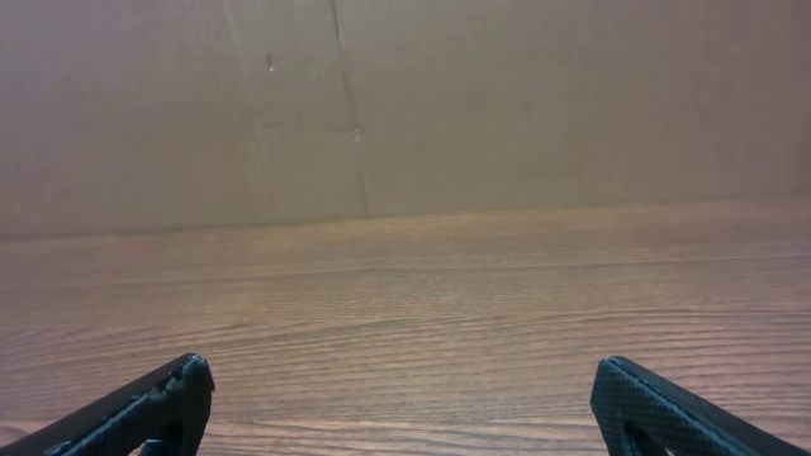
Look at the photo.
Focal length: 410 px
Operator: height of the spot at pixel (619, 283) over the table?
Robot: 0 mm.
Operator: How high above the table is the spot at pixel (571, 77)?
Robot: 183 mm.
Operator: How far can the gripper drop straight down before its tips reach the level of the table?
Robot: 187 mm.
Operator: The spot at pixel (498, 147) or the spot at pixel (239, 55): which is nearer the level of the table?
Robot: The spot at pixel (498, 147).
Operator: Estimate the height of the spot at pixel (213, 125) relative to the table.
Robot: 166 mm.
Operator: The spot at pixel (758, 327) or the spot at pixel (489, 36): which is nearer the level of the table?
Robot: The spot at pixel (758, 327).
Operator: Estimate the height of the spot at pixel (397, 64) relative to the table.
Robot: 220 mm.
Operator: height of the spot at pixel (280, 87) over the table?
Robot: 209 mm.
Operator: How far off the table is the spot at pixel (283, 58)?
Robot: 245 mm.
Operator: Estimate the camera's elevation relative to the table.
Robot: 258 mm.
